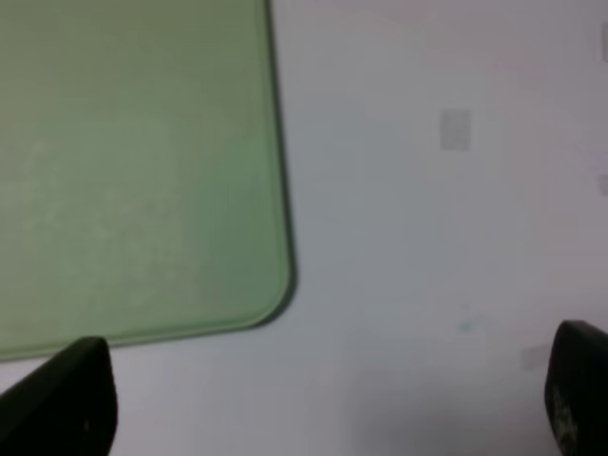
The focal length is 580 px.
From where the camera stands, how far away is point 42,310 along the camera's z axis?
367mm

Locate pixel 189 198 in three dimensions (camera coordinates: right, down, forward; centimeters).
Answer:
(-7.5, -1.8, 38.3)

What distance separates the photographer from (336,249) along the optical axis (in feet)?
1.264

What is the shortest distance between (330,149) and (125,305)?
16.9 centimetres

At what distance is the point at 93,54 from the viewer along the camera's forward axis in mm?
395

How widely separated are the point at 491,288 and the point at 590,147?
0.122m

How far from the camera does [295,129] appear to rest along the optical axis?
0.397 meters

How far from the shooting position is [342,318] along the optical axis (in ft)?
1.242

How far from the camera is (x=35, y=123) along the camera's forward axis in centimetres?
38.6

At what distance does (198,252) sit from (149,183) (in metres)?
0.056

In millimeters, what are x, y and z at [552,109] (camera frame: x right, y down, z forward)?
(174, -81, 408)

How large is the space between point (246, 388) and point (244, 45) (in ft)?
0.756

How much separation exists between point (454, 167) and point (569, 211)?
0.273 feet

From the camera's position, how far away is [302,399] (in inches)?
14.54

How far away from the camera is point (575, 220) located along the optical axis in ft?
1.300

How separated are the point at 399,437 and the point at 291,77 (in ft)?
0.819

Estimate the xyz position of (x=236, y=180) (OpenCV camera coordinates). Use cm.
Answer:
(-4.5, -3.0, 38.6)

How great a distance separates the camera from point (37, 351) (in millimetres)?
363
